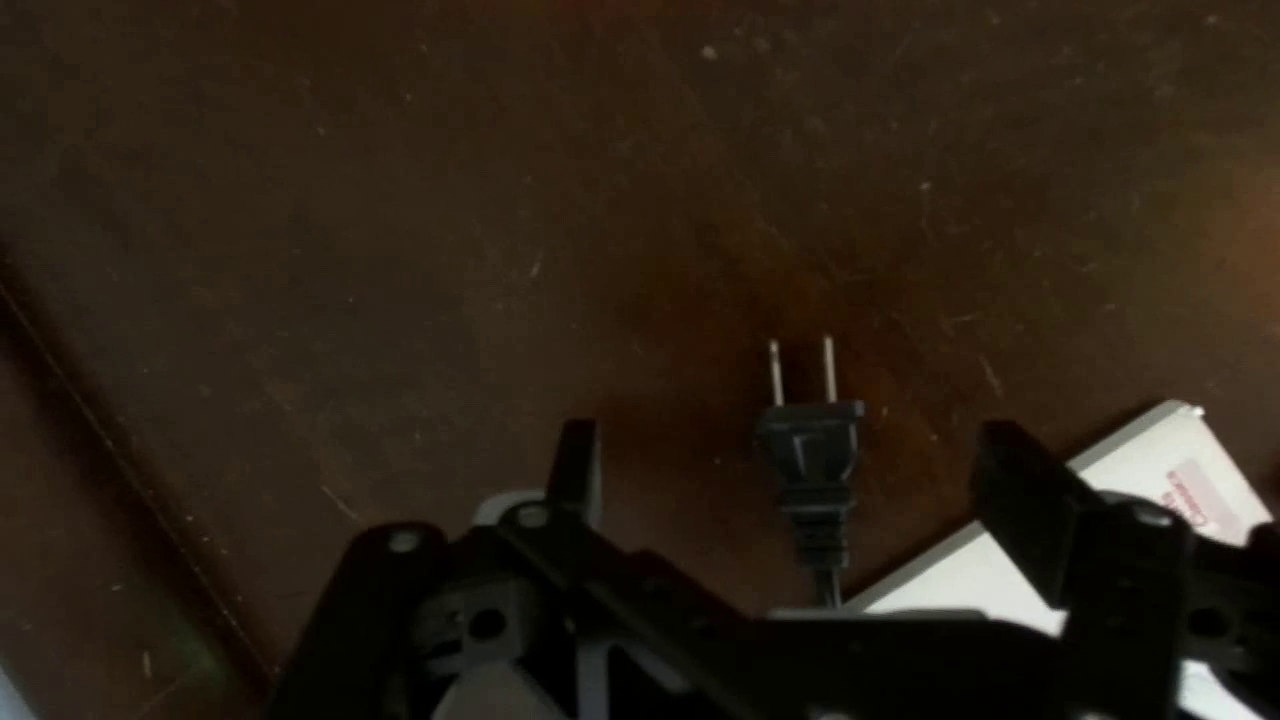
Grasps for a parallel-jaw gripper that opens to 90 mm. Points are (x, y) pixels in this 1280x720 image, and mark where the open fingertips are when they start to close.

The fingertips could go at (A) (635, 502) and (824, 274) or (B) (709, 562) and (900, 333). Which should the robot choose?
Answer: B

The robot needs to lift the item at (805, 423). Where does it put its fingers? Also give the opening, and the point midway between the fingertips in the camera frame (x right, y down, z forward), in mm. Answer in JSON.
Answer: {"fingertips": [[705, 443], [895, 471]], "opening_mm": 44, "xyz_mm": [36, 22, 172]}

